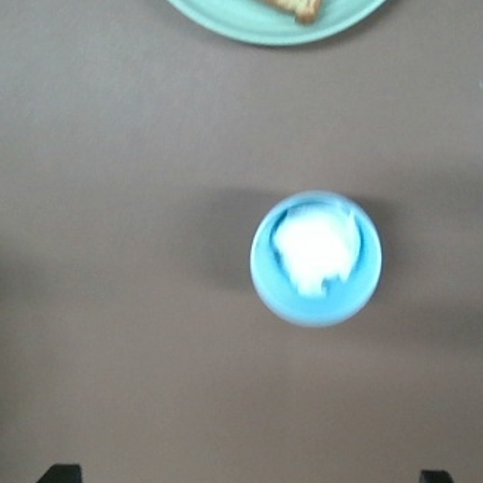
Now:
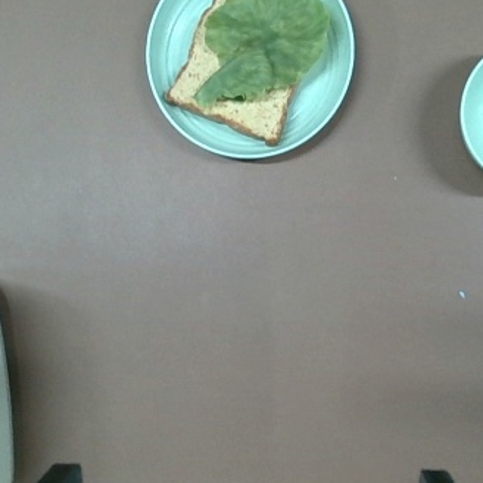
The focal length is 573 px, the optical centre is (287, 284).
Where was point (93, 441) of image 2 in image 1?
[51, 420]
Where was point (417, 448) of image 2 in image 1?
[468, 446]
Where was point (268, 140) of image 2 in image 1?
[301, 16]
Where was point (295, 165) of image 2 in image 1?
[336, 57]
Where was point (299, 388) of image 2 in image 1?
[323, 366]
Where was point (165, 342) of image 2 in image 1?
[144, 300]
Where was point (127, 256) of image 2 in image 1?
[89, 181]
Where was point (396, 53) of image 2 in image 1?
out of view
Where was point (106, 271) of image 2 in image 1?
[60, 200]
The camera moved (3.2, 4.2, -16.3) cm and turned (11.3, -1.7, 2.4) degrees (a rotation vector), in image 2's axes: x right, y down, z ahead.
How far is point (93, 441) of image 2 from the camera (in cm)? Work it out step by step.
In image 1: (51, 420)
Lens distortion: small
With the camera's turn undone = (51, 420) rotated by (-11.3, 1.7, -2.4) degrees = (63, 555)
Parallax in y = 555 - 441 = 114 px
Pixels from centre = 555 - 284 = 271 px
Depth = (focal length * move down - pixels from centre * move ahead) / parallax = (573 * 4.2 - 271 * (-16.3)) / 114 = (2406.6 - (-4417.3)) / 114 = 6823.9 / 114 = 59.9 cm
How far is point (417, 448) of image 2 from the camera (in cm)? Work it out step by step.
In image 1: (468, 446)
Lens distortion: small
With the camera's turn undone = (468, 446) rotated by (-11.3, 1.7, -2.4) degrees = (512, 570)
Parallax in y = 570 - 448 = 122 px
Pixels from centre = 570 - 284 = 286 px
Depth = (focal length * move down - pixels from centre * move ahead) / parallax = (573 * 4.2 - 286 * (-16.3)) / 122 = (2406.6 - (-4661.8)) / 122 = 7068.4 / 122 = 57.9 cm
